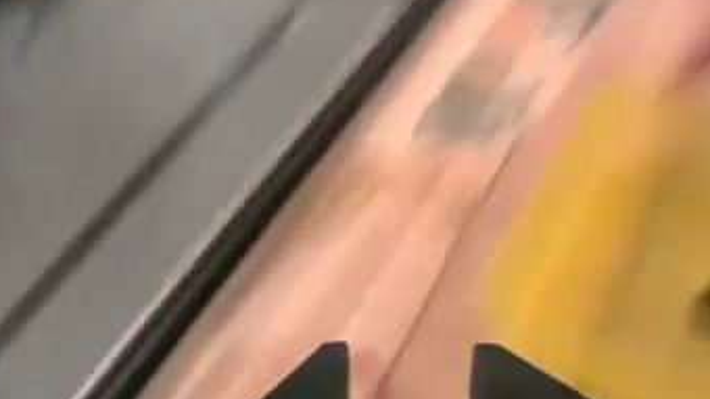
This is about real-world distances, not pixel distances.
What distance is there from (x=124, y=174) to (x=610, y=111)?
5.041 feet

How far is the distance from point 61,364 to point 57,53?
109.9cm

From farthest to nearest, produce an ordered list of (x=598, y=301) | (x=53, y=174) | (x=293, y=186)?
(x=53, y=174)
(x=293, y=186)
(x=598, y=301)

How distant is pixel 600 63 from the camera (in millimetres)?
443

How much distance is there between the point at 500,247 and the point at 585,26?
0.181 meters

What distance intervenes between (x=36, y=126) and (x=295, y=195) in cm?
174.4

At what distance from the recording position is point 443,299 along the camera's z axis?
0.373 meters

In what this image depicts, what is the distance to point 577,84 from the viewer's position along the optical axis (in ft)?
1.437

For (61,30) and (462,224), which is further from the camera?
(61,30)

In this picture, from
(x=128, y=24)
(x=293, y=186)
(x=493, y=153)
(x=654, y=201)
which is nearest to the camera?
(x=654, y=201)

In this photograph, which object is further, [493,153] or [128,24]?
[128,24]

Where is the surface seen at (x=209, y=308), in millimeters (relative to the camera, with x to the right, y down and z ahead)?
(-89, 67, 412)

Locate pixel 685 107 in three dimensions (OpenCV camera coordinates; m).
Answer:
(0.195, -0.054, 0.404)

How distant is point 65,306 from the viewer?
5.044ft

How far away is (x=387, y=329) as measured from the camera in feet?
1.217

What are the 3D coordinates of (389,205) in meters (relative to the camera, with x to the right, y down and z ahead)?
(0.021, 0.005, 0.421)

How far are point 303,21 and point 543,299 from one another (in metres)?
1.690

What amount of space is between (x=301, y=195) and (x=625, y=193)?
19.7cm

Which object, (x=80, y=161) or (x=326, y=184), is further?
(x=80, y=161)

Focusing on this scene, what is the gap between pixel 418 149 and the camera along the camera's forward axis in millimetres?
442

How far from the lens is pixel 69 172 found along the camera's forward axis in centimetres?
180.5

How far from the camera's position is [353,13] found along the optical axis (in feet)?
6.251

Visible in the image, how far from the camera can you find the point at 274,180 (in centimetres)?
45.8
